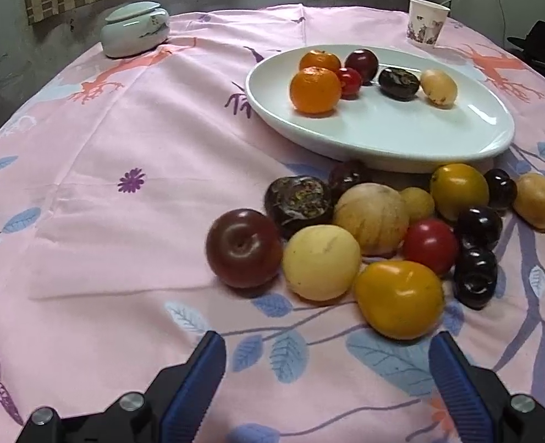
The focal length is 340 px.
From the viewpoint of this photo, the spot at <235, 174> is 24.7cm away.
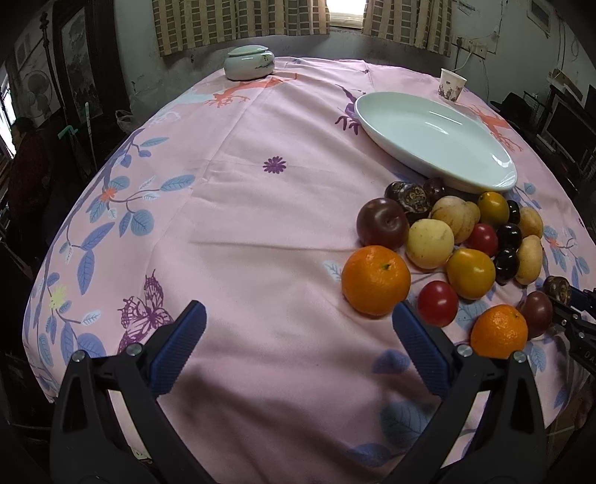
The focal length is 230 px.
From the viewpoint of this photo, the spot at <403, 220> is 14.9cm away.
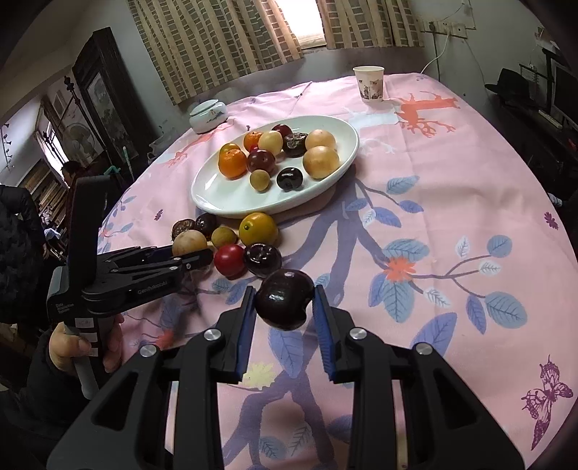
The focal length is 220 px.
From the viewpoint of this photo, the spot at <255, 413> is 10.7cm away.
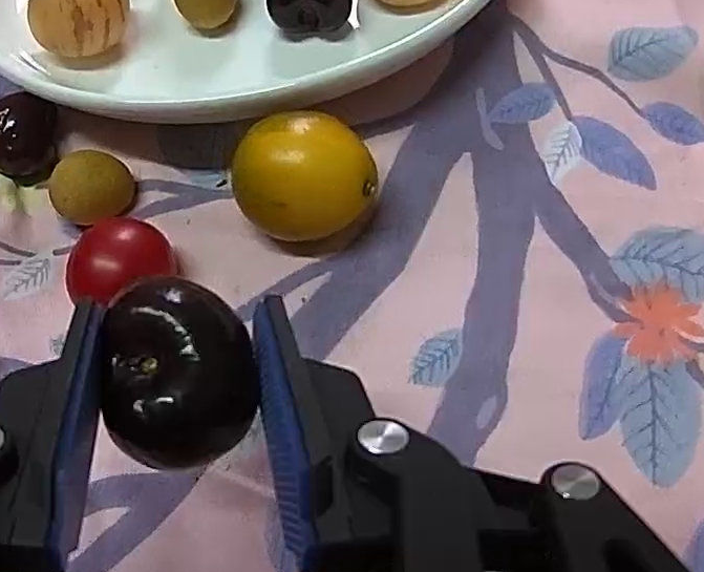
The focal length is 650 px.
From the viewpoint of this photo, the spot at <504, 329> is 17.9cm away.
